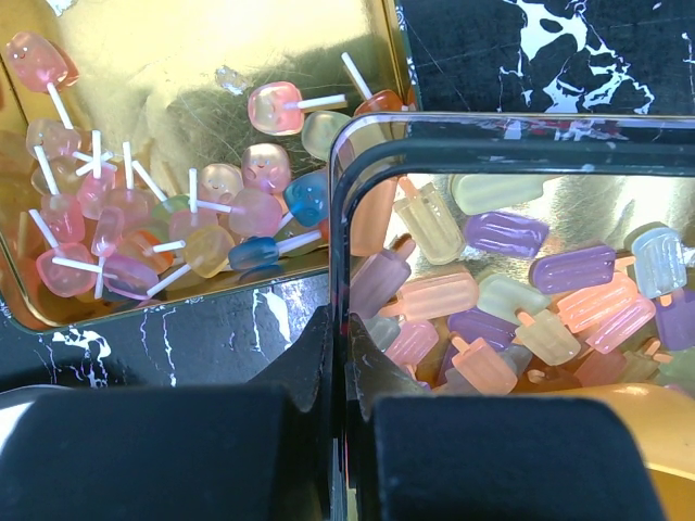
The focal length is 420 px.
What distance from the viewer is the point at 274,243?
19.1 centimetres

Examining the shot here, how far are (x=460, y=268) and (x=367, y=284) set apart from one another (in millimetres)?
34

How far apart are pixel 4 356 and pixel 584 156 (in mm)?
281

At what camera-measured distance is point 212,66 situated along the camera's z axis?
188 mm

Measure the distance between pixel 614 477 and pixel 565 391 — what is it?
151 mm

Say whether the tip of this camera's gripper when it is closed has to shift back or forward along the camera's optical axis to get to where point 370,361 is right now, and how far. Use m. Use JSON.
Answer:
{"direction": "back", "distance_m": 0.050}

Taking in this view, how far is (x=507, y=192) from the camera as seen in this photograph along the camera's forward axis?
142 millimetres

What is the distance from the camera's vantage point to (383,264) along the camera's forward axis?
144 millimetres

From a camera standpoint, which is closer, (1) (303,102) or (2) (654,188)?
(2) (654,188)

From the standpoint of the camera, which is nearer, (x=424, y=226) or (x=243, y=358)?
(x=424, y=226)

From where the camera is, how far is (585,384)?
0.543 ft

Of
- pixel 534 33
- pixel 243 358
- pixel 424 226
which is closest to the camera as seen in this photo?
pixel 424 226

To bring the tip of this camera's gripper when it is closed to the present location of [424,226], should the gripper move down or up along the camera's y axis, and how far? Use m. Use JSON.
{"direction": "up", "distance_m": 0.032}

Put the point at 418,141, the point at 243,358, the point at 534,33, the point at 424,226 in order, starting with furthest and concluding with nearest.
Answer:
the point at 243,358
the point at 534,33
the point at 424,226
the point at 418,141

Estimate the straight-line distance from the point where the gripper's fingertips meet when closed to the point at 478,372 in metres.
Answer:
0.056

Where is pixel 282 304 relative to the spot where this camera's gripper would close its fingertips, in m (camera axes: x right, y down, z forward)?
(-0.031, 0.001, 0.064)

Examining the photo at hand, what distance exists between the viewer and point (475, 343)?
15.6 centimetres

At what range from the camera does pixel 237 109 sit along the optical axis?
0.191 metres

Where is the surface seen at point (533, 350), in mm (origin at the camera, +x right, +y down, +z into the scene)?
(70, 32, 159)

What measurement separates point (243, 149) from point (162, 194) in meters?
0.045

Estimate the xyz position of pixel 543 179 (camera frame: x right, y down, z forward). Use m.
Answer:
(0.065, -0.028, 0.141)

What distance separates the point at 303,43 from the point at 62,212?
5.29 inches

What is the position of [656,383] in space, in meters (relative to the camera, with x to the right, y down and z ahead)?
(0.122, 0.047, 0.167)

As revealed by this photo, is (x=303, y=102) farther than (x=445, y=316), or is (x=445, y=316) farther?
(x=303, y=102)

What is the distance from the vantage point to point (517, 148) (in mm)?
98

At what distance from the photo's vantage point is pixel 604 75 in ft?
0.596

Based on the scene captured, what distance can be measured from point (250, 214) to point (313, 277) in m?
0.042
